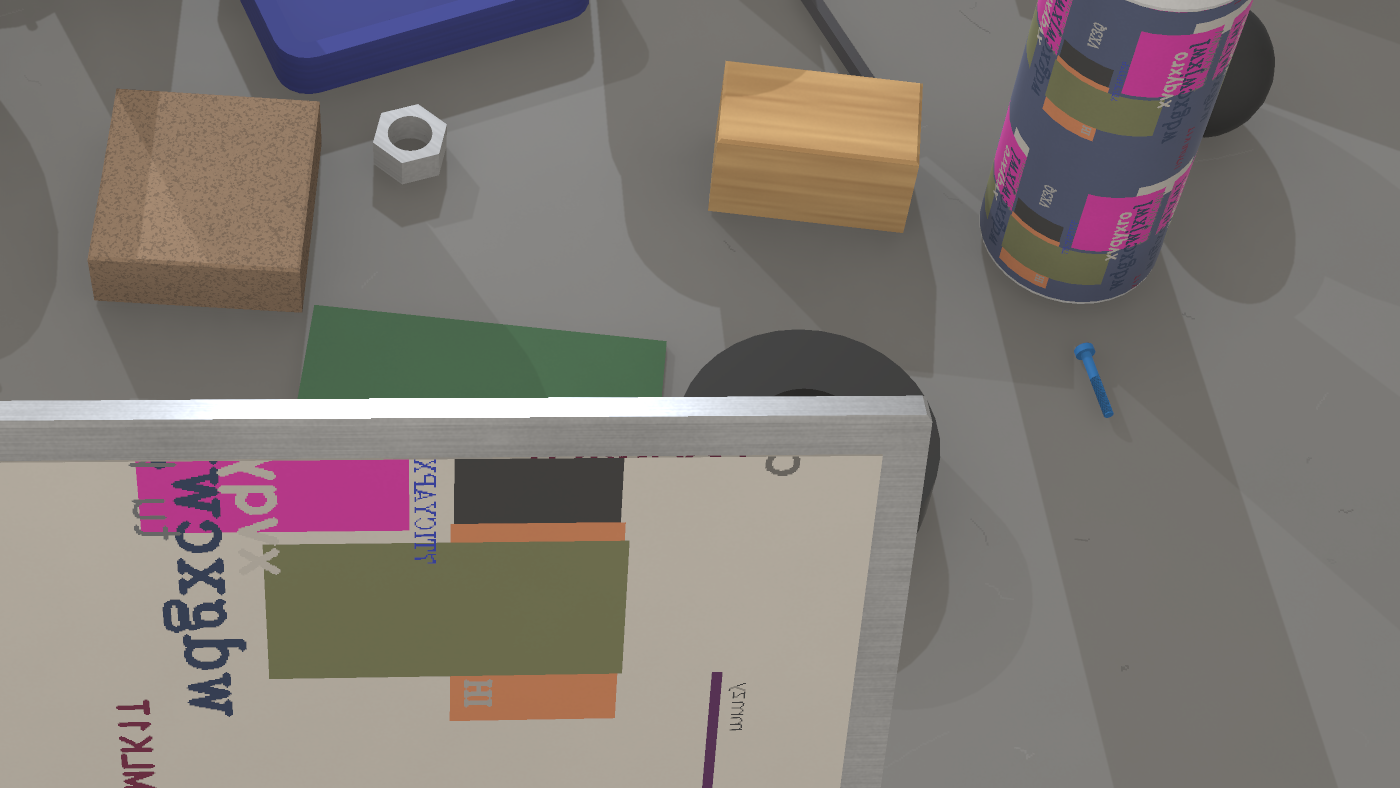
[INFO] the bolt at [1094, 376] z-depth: 77.7 cm
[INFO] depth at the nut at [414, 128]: 80.5 cm
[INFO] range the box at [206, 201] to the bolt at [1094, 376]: 25.2 cm
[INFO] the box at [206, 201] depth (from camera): 76.5 cm
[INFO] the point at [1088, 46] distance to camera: 70.7 cm
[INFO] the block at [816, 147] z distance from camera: 77.7 cm
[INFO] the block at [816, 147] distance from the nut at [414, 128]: 11.9 cm
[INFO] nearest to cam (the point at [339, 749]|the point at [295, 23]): the point at [339, 749]
